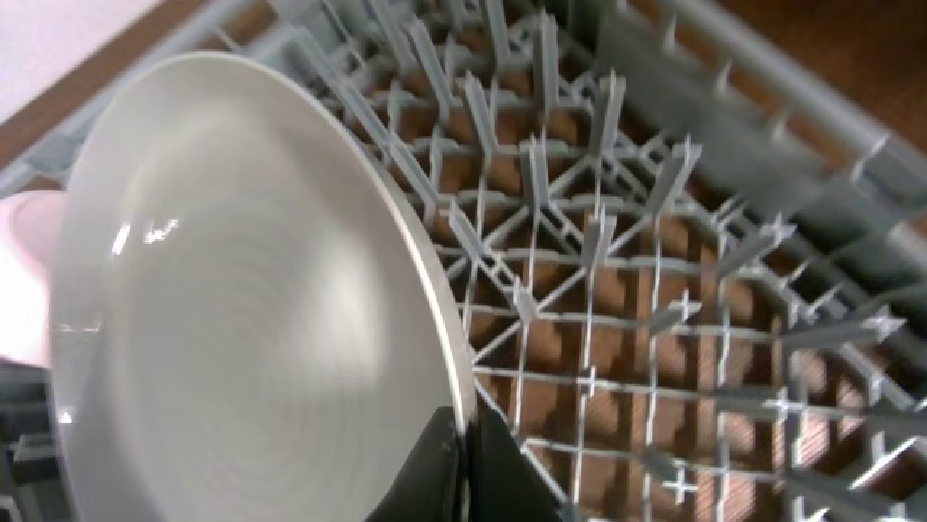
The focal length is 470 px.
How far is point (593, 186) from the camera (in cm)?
31.3
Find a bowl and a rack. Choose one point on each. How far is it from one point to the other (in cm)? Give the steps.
Bowl: pixel (22, 276), depth ≈ 24.2 cm
Rack: pixel (653, 290), depth ≈ 29.2 cm
Offset in the image plane ≈ 34.8 cm
Depth offset = 29.2 - 24.2 = 5.0 cm
Straight-line distance = sqrt(offset in the image plane^2 + depth offset^2) = sqrt(34.8^2 + 5.0^2) = 35.2 cm
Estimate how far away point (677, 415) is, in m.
0.276
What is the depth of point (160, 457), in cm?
18.8
